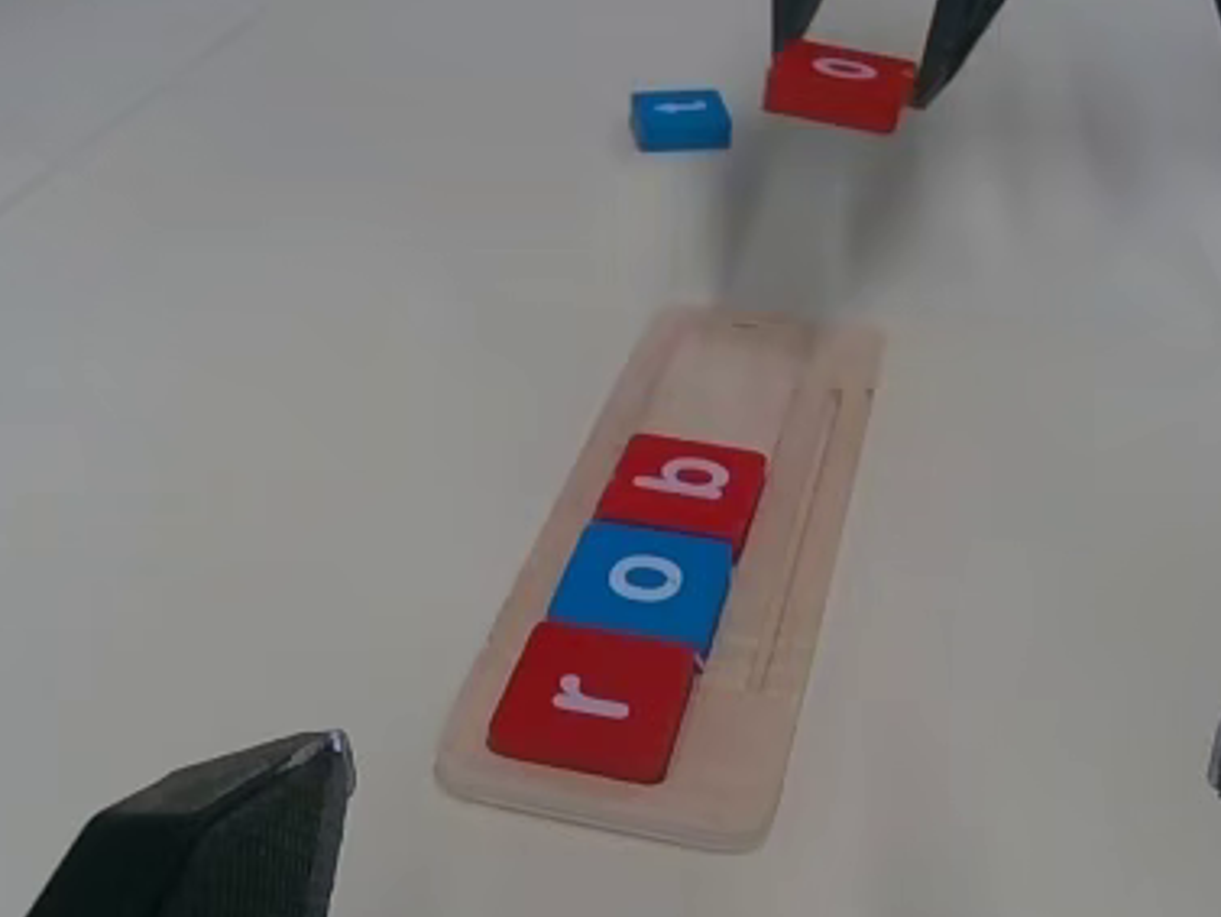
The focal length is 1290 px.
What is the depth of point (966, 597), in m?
0.264
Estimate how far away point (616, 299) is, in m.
0.352
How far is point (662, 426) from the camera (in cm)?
30.4
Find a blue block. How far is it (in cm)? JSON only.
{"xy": [684, 118], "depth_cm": 41.9}
